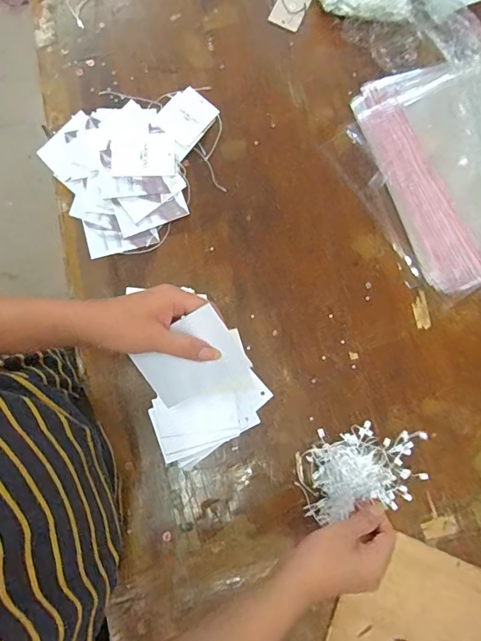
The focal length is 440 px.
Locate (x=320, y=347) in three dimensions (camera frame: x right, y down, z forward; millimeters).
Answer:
(110, 36, 633)

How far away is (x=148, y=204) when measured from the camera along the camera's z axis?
613 mm

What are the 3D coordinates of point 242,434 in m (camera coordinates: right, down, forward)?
(0.001, 0.149, 0.599)

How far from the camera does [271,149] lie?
0.66 m

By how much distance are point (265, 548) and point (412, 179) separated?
54.7 centimetres

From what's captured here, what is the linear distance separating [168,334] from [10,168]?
137.6 centimetres

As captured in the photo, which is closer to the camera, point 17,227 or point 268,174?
point 268,174

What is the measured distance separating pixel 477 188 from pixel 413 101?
0.16 meters

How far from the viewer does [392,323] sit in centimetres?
64.5

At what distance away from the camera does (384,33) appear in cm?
68.0

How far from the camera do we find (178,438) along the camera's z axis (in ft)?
1.87

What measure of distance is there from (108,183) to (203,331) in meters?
0.33

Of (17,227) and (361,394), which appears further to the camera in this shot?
(17,227)

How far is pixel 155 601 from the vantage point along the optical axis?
0.57 meters

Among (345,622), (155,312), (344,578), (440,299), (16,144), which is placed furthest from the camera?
(16,144)

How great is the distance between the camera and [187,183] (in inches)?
24.36

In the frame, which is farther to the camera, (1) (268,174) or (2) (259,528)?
(1) (268,174)

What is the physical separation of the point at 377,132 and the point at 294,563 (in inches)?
22.67

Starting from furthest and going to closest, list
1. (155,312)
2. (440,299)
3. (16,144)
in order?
(16,144), (440,299), (155,312)

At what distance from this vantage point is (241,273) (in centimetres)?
63.5

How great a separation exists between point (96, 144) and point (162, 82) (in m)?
0.15

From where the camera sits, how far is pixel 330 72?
2.253 feet

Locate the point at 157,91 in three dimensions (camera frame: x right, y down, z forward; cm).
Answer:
(-12.9, -35.5, 65.4)
